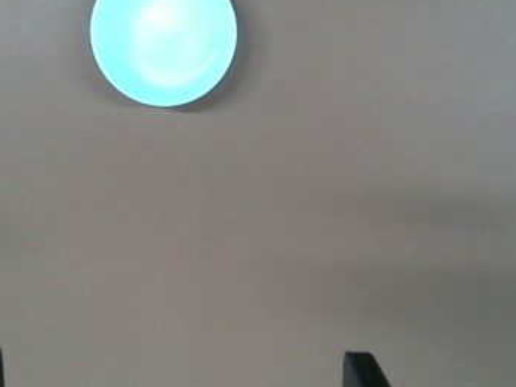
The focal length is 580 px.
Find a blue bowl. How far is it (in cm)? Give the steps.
Position in the image: (164, 20)
Edge pixels: (90, 32), (236, 32)
Apparent span = 236 - 90 = 146 px
True span ≈ 12.3 cm
Depth = focal length * true span / apparent span = 580 * 12.3 / 146 = 48.9 cm
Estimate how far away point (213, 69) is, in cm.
50.0
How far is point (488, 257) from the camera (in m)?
0.538
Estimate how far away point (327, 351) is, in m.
0.559
